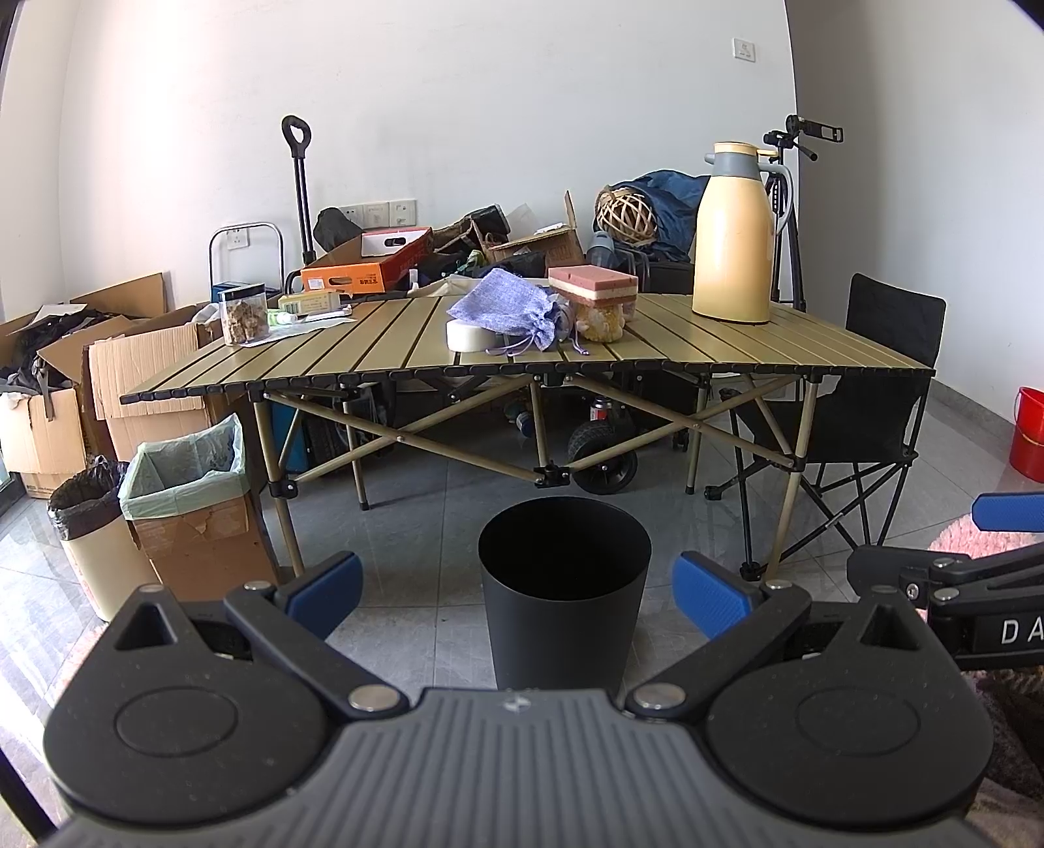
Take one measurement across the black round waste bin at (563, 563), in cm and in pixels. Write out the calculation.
Real size ≈ 18.5 cm
Opposite edges: (483, 589), (640, 600)
Size in pixels = √((640 - 483)² + (600 - 589)²) = 157 px
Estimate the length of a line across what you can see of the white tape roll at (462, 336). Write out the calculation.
Real size ≈ 6.0 cm
Opposite edges: (446, 335), (495, 335)
Size in pixels = 495 - 446 = 49 px
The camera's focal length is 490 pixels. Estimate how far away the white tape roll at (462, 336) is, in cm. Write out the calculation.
Depth = focal length · real size / size in pixels = 490 · 6.0 / 49 = 60.0 cm
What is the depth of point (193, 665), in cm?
5.7
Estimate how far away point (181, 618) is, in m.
0.070
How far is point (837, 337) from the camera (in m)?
0.693
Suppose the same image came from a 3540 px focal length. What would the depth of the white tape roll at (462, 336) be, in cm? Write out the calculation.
Depth = focal length · real size / size in pixels = 3540 · 6.0 / 49 = 433.5 cm
